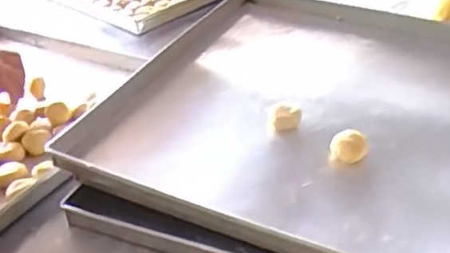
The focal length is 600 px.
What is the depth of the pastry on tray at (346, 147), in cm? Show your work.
Opposite edges: (329, 147), (367, 147)
Actual size: about 4.5 cm
Apparent size = 367 - 329 = 38 px
Distance = focal length * actual size / apparent size = 600 * 4.5 / 38 = 71.1 cm
